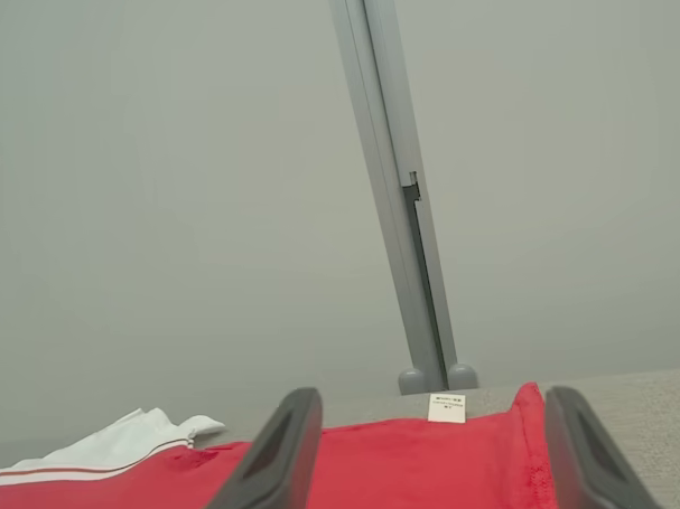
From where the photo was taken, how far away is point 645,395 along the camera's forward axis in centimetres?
34.1

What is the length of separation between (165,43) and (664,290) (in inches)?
26.07

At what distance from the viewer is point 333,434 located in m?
0.38

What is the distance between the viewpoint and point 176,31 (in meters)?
0.73

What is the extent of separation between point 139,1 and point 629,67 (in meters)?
0.56

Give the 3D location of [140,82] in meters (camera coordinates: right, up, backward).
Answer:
(-0.237, 0.203, -0.755)

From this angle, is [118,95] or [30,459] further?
[118,95]

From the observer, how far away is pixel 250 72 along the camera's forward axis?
712mm

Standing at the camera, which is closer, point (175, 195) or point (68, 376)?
point (175, 195)

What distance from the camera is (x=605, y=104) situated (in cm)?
60.2

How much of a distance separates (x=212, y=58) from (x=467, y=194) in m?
0.34

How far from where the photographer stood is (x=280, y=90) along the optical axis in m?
0.71

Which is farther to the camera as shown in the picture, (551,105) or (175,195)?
(175,195)

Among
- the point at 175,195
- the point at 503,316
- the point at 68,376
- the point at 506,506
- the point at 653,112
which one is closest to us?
the point at 506,506

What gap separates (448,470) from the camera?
0.30 metres

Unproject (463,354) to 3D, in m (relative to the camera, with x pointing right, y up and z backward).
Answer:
(0.165, -0.133, -0.727)

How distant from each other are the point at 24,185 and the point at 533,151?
67.7 centimetres

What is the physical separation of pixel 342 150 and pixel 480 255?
0.21 m

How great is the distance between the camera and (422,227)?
0.70m

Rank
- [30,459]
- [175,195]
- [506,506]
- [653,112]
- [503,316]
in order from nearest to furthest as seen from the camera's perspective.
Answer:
[506,506], [30,459], [653,112], [503,316], [175,195]

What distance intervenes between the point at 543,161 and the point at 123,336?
642 millimetres

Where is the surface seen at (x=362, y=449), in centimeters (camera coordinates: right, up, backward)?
(1.3, -12.6, -34.8)

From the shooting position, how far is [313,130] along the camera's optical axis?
70.8cm
